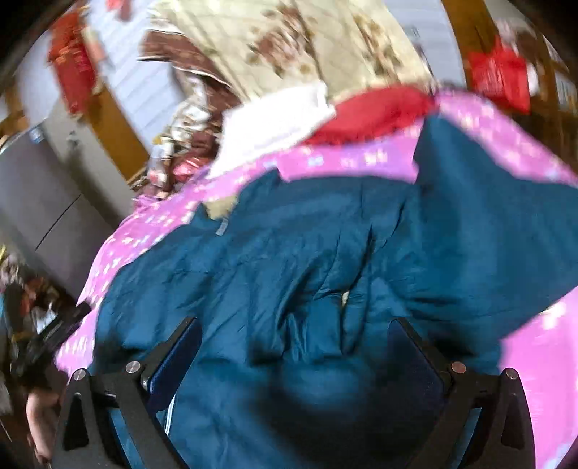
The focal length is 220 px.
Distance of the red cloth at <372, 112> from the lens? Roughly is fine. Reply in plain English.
In this image, the depth of the red cloth at <372, 112> is roughly 43 cm.
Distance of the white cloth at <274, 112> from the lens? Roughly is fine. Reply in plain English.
In this image, the depth of the white cloth at <274, 112> is roughly 60 cm.
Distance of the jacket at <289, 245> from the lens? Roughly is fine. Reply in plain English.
In this image, the depth of the jacket at <289, 245> is roughly 25 cm.
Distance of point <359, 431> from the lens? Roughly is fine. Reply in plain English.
In this image, the depth of point <359, 431> is roughly 11 cm.
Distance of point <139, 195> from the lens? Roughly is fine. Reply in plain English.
In this image, the depth of point <139, 195> is roughly 88 cm.
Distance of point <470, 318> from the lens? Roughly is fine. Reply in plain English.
In this image, the depth of point <470, 318> is roughly 10 cm.
